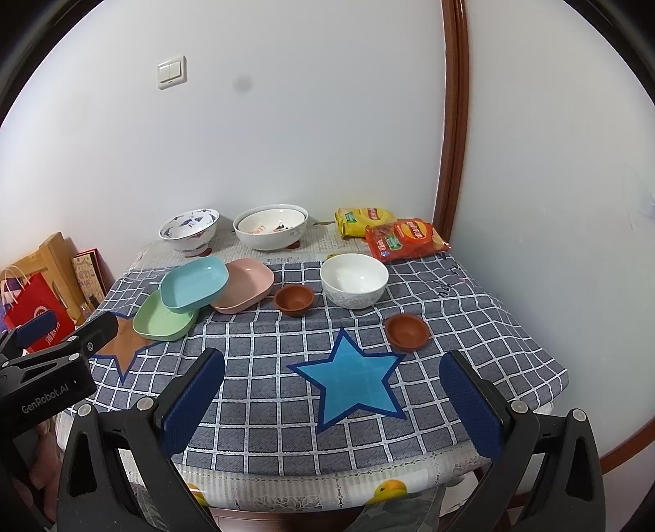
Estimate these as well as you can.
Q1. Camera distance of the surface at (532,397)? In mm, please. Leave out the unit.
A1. 266

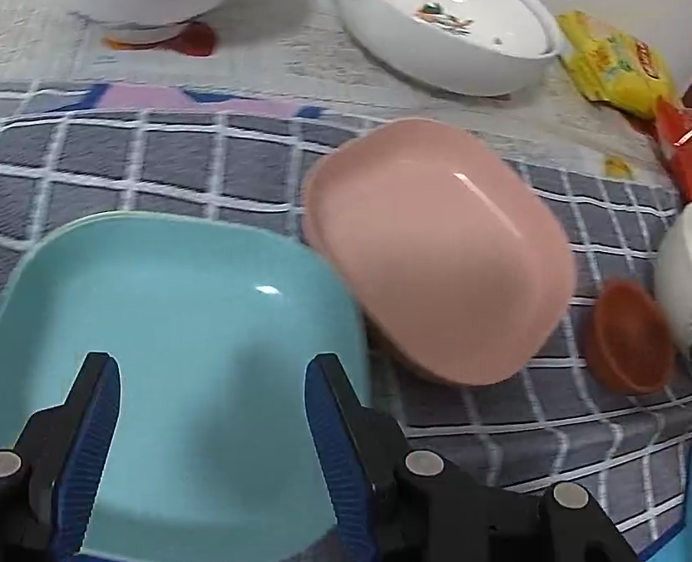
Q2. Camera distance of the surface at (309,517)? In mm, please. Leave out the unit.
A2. 165

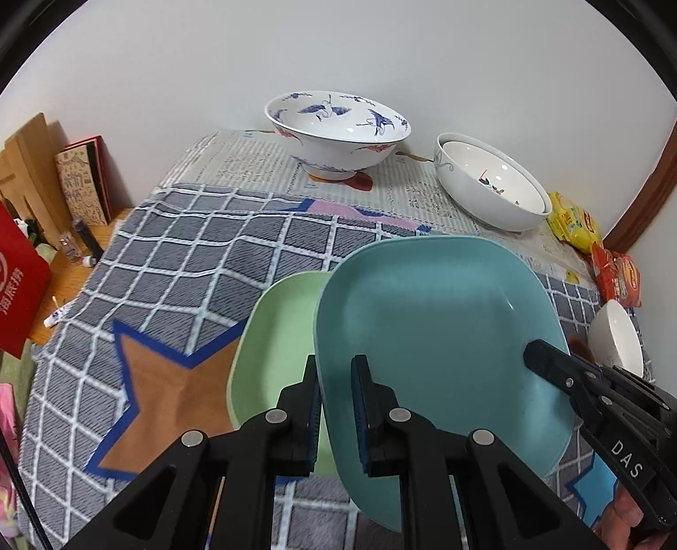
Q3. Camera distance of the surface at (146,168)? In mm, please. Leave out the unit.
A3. 439

